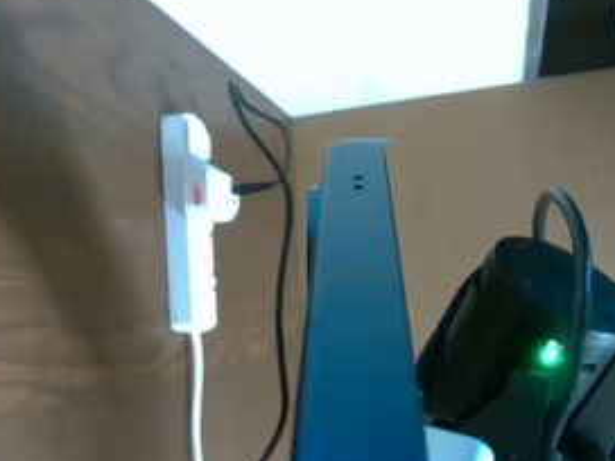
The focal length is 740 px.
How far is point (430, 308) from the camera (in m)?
1.034
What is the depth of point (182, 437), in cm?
68.7
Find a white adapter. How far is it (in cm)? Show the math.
Pixel: (200, 199)
Edge pixels: (197, 117), (206, 327)
Apparent size = √((206 − 197)² + (327 − 117)²) = 210 px
Physical size ≈ 20.4 cm
Distance from the camera = focal length × physical size / apparent size = 740 × 20.4 / 210 = 71.9 cm
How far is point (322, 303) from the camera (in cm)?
10.0
